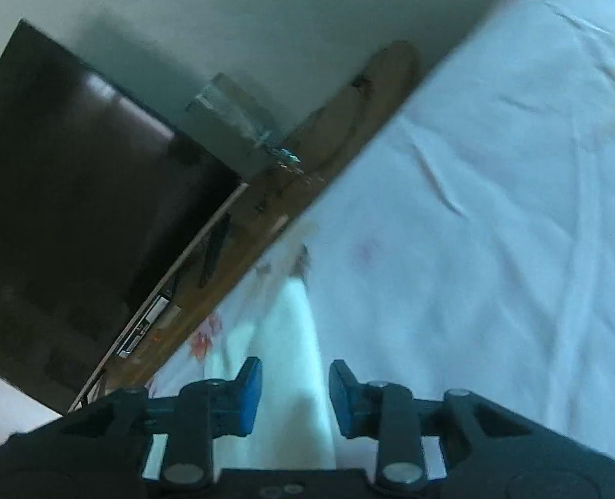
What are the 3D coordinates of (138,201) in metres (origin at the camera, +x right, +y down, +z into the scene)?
(-0.381, -0.114, 0.776)

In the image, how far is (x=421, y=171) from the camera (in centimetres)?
25.4

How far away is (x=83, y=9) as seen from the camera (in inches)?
28.22

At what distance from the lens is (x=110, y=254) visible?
0.827 meters

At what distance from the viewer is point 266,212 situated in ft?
2.522

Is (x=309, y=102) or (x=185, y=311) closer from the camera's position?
(x=185, y=311)

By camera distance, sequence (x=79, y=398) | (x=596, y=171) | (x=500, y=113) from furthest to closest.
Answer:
(x=79, y=398)
(x=500, y=113)
(x=596, y=171)

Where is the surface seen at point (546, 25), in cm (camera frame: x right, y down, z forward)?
(19.7, -19.1, 21.6)

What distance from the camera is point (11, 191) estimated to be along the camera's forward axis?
69.5cm

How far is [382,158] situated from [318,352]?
18.2 centimetres

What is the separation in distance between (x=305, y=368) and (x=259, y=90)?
87.1 cm

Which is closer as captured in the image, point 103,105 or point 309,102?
point 103,105

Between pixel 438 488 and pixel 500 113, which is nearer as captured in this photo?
pixel 438 488

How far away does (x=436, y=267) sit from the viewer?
7.52 inches

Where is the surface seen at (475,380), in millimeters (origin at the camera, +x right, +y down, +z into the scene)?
(68, 51, 131)

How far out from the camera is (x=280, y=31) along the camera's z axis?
33.11 inches

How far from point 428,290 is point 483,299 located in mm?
36

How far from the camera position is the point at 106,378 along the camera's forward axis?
107.2 centimetres

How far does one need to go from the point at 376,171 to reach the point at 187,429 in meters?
0.275

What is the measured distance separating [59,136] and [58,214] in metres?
0.197

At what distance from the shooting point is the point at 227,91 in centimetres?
80.8

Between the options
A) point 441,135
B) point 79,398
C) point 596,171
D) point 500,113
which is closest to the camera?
point 596,171

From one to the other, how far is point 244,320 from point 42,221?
750 mm
